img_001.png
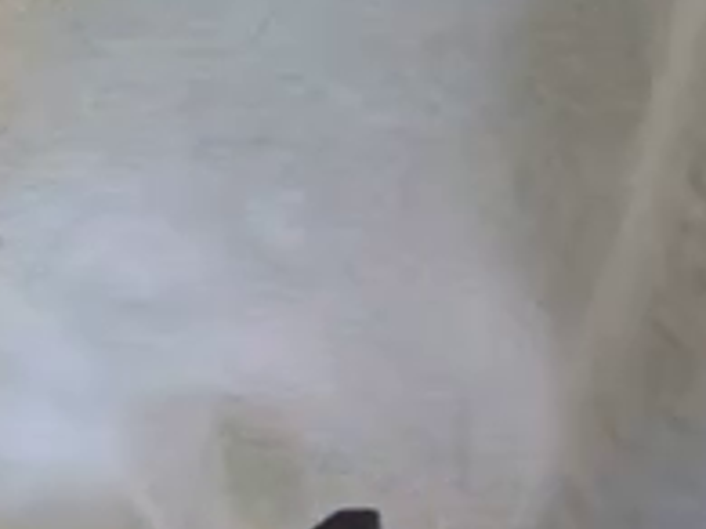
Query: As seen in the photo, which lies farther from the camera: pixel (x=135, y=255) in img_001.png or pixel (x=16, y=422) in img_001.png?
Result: Pixel (x=16, y=422) in img_001.png
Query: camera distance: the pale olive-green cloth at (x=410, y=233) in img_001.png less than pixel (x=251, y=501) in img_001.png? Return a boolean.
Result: True
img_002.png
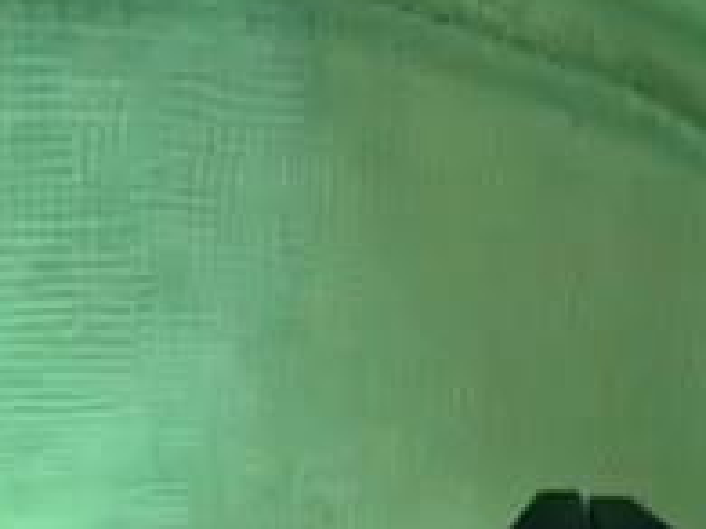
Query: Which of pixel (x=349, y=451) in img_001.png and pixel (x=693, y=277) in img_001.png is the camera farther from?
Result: Pixel (x=349, y=451) in img_001.png
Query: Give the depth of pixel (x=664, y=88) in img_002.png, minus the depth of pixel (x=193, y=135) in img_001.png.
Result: -26 millimeters
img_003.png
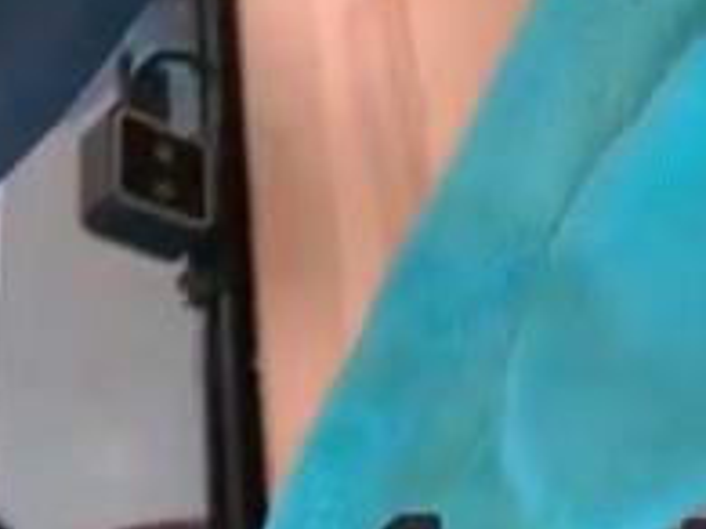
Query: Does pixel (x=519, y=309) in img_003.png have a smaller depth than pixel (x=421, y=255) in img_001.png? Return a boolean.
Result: False
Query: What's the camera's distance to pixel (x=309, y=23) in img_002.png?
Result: Approximately 153 millimeters
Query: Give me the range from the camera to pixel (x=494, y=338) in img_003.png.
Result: Approximately 362 millimeters
